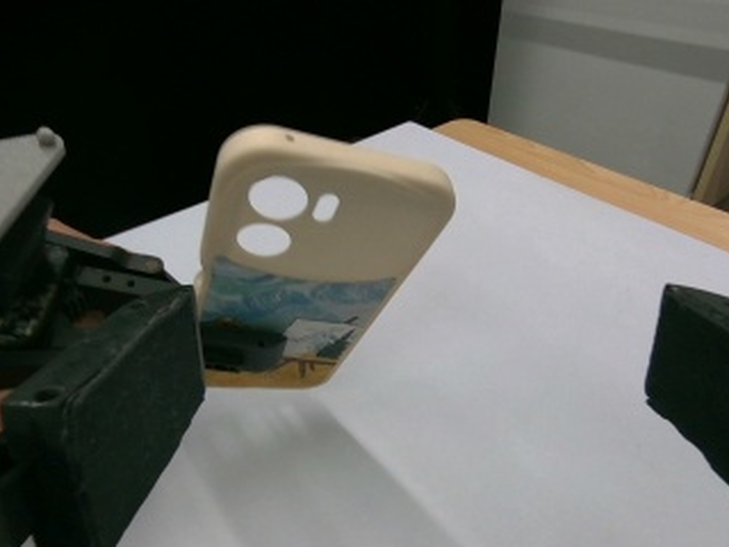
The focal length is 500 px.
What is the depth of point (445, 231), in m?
0.446
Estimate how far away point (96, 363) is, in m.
0.063
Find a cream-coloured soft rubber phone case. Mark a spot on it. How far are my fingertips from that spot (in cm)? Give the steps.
Where the fingertips would meet: pixel (420, 301), depth: about 11.2 cm
Cream-coloured soft rubber phone case: pixel (299, 229), depth: about 17.0 cm
Forward = object depth - fingertip depth = 17.0 - 11.2 = 5.8 cm
Right of the fingertips: about -3.7 cm
Down from the fingertips: about -2.1 cm
Distance = sqrt(forward^2 + right^2 + down^2) = sqrt(5.8^2 + (-3.7)^2 + (-2.1)^2) = 7.2 cm
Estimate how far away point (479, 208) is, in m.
0.472
